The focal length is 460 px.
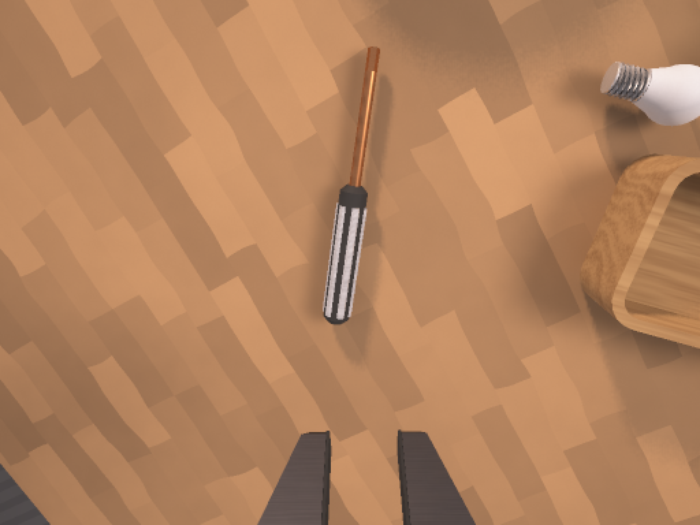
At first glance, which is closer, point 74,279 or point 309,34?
point 309,34

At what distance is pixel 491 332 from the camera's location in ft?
0.811

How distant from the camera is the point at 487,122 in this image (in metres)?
0.218

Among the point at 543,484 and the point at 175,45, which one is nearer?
the point at 175,45

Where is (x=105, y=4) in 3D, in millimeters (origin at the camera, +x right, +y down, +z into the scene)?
(-116, -122, 219)

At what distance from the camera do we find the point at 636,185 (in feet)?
0.669

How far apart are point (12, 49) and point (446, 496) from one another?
0.277 metres

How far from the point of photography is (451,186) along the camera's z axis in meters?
0.228

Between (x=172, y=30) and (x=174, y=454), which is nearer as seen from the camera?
(x=172, y=30)

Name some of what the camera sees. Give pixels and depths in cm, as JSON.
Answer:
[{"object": "screwdriver", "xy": [350, 213], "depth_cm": 22.2}, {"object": "bulb", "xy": [656, 90], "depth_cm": 19.0}]

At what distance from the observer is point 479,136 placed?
0.723 feet

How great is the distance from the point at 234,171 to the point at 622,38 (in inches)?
7.46

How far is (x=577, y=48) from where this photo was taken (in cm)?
20.6

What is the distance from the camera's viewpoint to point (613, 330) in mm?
241

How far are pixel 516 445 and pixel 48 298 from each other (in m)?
0.282

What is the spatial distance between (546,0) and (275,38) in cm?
12.2

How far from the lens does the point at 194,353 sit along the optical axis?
0.267 meters

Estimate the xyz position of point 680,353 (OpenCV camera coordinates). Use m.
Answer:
(0.172, 0.047, 0.241)
